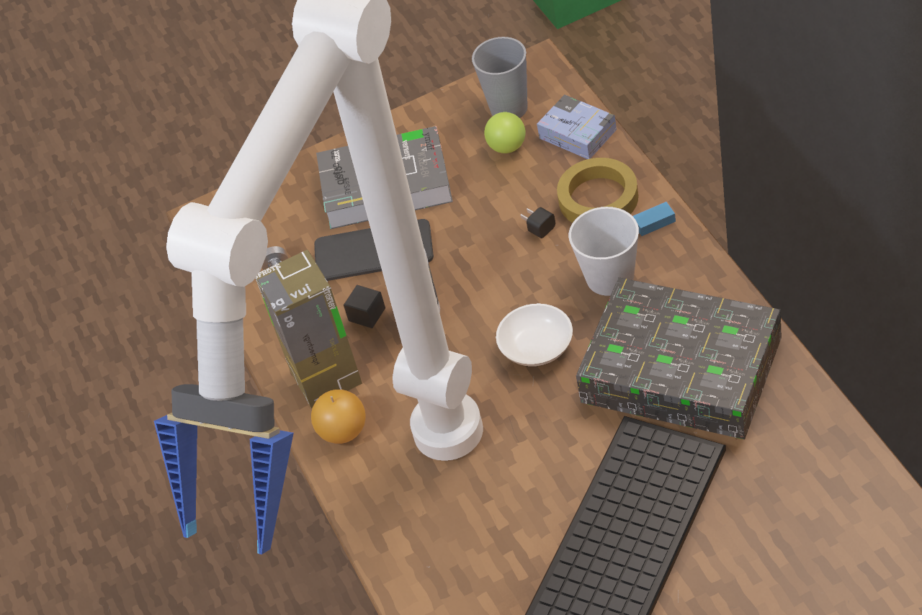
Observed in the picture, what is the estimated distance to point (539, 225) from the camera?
7.919ft

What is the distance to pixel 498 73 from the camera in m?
2.501

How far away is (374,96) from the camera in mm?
1803

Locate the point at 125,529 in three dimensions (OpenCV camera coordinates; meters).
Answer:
(-0.583, 0.387, 3.185)

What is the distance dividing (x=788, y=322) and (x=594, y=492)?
1.064 m

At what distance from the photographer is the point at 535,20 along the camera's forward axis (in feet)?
12.658

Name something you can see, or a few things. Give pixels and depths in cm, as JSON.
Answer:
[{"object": "ball", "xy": [505, 132], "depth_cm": 250.3}, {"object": "plug", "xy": [539, 222], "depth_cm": 241.6}]

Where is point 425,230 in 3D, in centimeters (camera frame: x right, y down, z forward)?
(-4.8, -10.3, 246.5)

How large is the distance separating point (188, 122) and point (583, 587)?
79.72 inches

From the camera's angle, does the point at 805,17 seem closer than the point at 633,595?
No

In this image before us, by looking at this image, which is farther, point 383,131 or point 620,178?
point 620,178

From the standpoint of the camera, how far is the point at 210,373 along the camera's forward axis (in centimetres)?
175.5

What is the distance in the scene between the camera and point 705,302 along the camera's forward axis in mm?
2248

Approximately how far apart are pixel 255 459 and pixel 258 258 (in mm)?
193

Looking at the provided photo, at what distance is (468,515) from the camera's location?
7.127 feet

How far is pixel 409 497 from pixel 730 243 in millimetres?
1188

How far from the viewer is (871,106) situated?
2.433m

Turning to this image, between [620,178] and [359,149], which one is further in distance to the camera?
[620,178]
